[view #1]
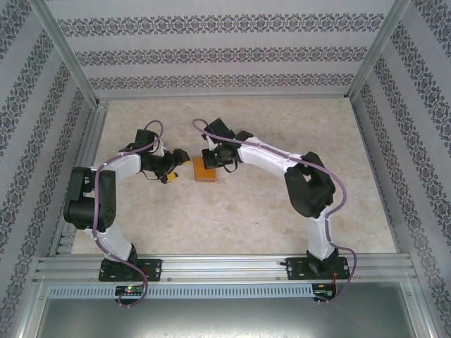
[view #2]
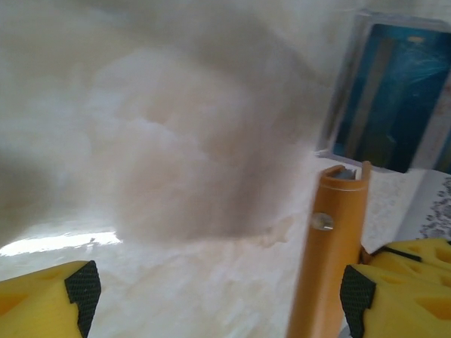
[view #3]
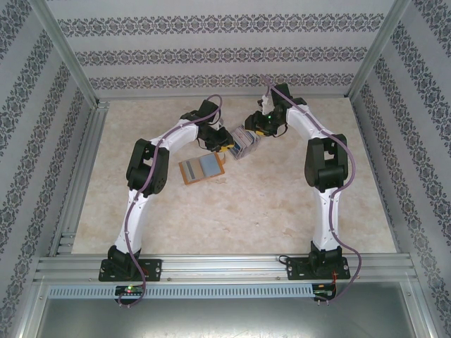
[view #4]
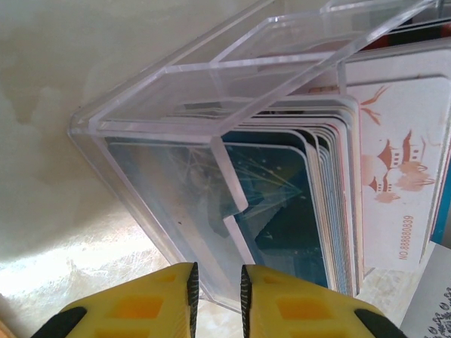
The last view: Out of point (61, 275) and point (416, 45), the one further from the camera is point (61, 275).
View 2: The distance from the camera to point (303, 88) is 0.187 meters.
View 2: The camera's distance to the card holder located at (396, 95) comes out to 0.203 meters.
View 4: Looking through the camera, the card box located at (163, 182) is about 0.079 meters away.
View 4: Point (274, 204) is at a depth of 0.067 meters.
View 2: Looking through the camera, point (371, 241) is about 0.515 meters away.
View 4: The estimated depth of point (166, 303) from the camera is 0.065 meters.
